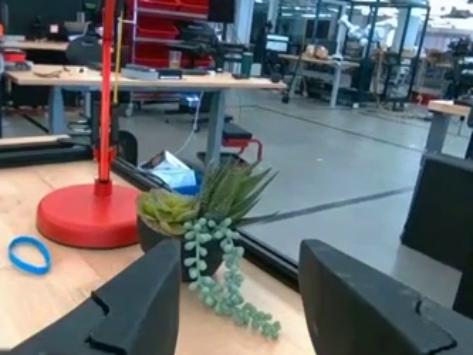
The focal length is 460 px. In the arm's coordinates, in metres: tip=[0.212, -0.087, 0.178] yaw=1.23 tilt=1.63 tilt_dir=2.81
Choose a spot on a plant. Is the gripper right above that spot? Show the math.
Plant: at (206, 240)
Spot straight below the gripper: below the image
Offset right in the image ≈ 0.010 m
Offset up in the image ≈ 0.288 m
Image right, in the arm's axes = (cos(yaw), sin(yaw)) = (cos(1.23), sin(1.23)) = (0.334, 0.942)
Image up, in the arm's axes = (-sin(yaw), cos(yaw)) = (-0.942, 0.334)
Move = offset right × image right + offset up × image up = 0.010 × (0.334, 0.942) + 0.288 × (-0.942, 0.334) = (-0.268, 0.106) m
Target = tip + move = (0.212, -0.087) + (-0.268, 0.106) = (-0.056, 0.019) m
Length of the move = √((-0.268)² + 0.106²) = 0.288 m
Lined up (within 0.02 m)? 0.288 ≥ 0.02, so no
